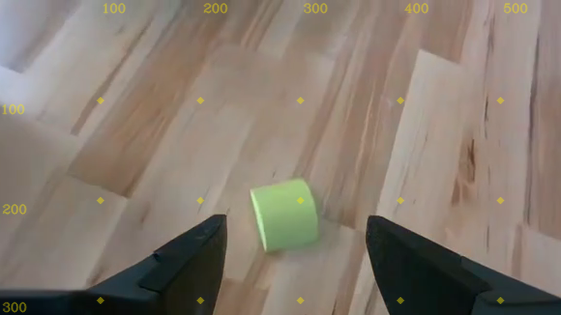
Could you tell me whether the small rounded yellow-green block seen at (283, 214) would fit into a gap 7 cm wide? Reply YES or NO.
YES.
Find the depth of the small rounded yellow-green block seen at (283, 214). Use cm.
16.0 cm.
